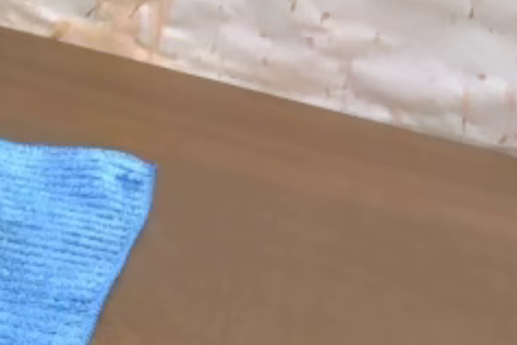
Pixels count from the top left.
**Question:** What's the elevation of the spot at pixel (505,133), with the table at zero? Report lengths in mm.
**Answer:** It's 17 millimeters up.

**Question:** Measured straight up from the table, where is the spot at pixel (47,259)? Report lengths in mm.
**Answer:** It's 0 millimeters up.

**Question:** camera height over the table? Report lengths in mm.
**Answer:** It's 249 millimeters up.

